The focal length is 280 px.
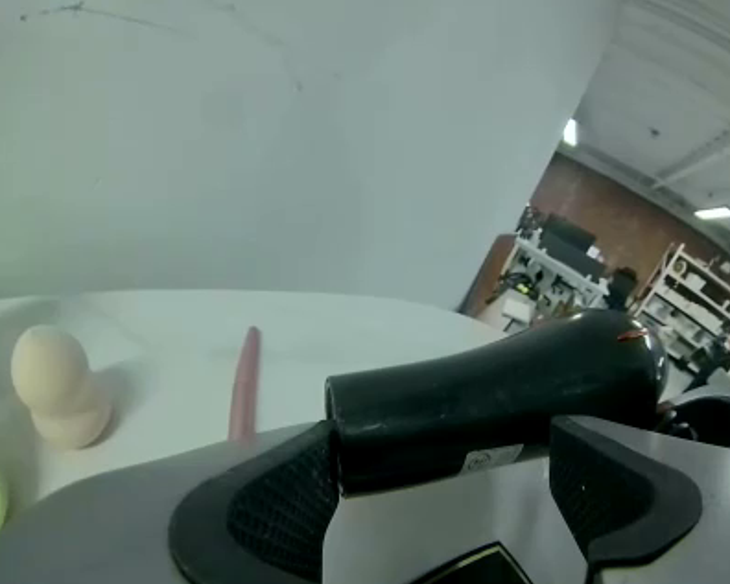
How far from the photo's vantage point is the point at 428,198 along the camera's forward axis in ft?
1.669

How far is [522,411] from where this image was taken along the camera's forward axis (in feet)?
0.319

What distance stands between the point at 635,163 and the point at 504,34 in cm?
514.7

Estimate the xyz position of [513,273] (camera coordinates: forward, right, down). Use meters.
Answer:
(2.980, 1.742, -0.218)

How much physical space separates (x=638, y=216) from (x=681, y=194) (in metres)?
0.878

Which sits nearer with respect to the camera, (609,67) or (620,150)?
(609,67)

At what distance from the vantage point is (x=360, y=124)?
0.986 feet

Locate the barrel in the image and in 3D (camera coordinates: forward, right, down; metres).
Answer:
(489, 393), at (0.102, 0.049, 0.042)

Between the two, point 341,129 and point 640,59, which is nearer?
point 341,129

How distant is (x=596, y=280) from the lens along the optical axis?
233.8 cm

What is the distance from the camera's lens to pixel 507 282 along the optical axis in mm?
2787

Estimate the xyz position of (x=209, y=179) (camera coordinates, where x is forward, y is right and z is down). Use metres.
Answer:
(0.227, -0.137, -0.093)

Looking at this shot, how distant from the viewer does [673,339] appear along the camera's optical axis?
3.036m

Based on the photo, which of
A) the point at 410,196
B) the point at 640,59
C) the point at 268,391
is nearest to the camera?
the point at 268,391

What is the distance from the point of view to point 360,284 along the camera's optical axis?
1.675ft

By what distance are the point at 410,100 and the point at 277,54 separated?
195 mm

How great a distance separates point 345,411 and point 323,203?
0.929 feet

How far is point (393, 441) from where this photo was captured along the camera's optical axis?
0.326 ft
